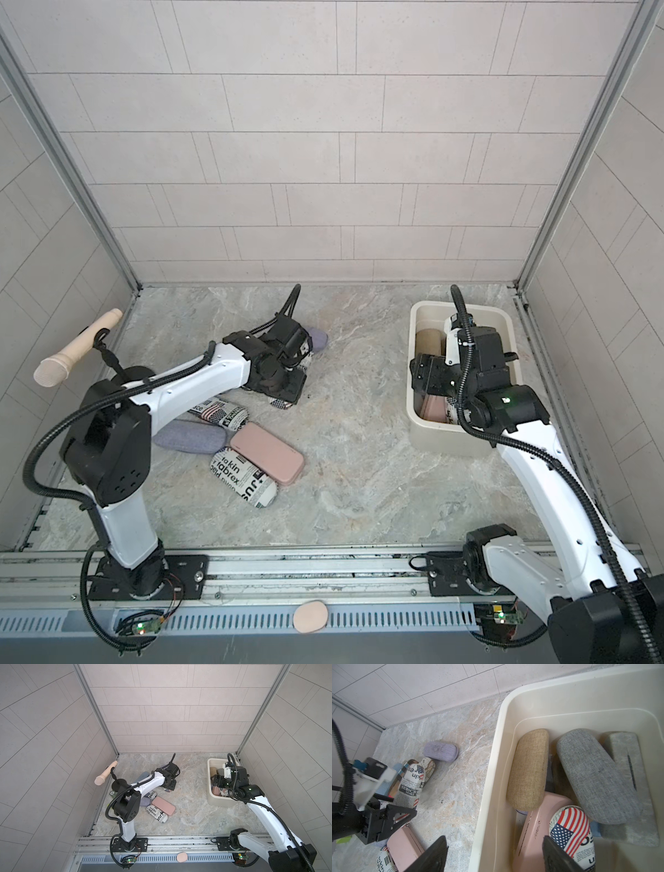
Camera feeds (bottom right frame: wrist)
What's the distance from the claw tips to the purple case near x=440, y=753? (Unit: metres) Digits only.
0.396

